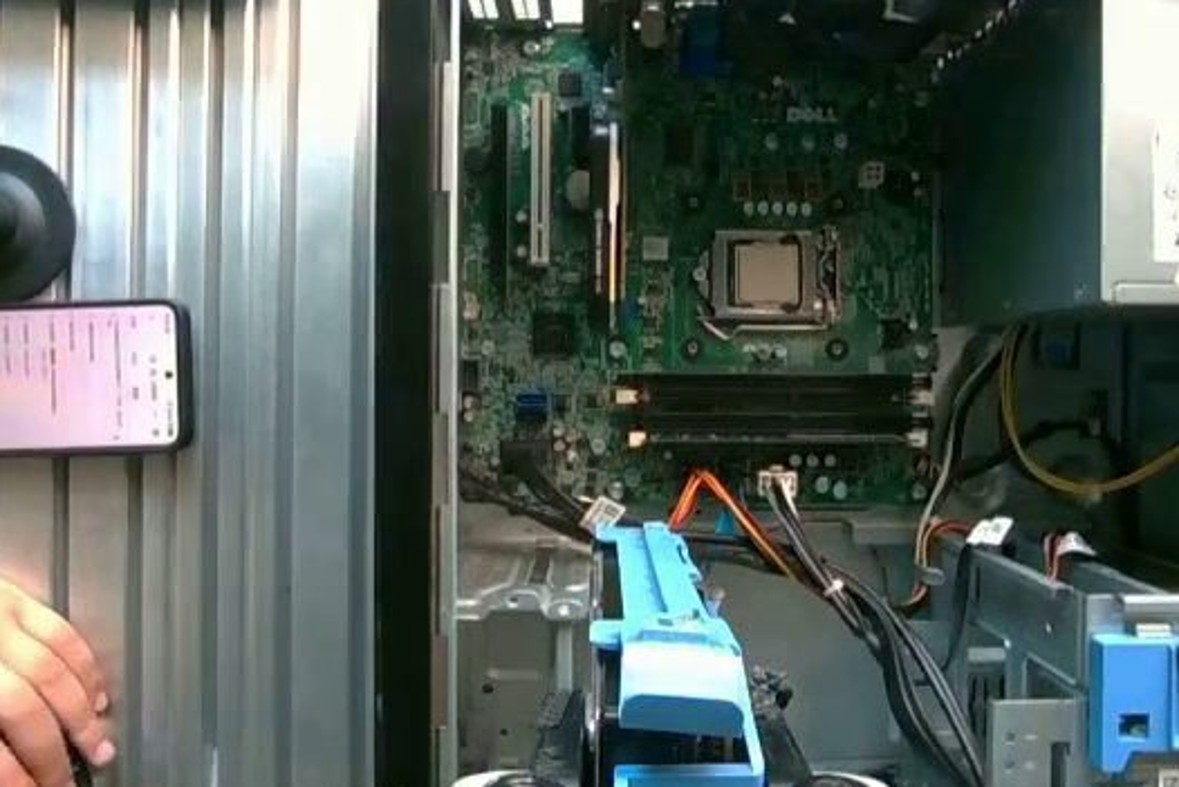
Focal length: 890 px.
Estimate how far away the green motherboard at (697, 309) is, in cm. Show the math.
Physical size ≈ 19.9 cm
Opposite edges: (697, 72), (697, 463)
Size in pixels = 463 − 72 = 391 px
Distance from the camera = focal length × physical size / size in pixels = 890 × 19.9 / 391 = 45.3 cm
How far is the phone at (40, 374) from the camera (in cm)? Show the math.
Physical size ≈ 7.6 cm
Opposite edges: (39, 306), (42, 454)
Size in pixels = √((42 − 39)² + (454 − 306)²) = 148 px
Distance from the camera = focal length × physical size / size in pixels = 890 × 7.6 / 148 = 45.7 cm
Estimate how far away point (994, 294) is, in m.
0.41
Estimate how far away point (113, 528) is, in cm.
46.5
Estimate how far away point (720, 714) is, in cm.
12.5
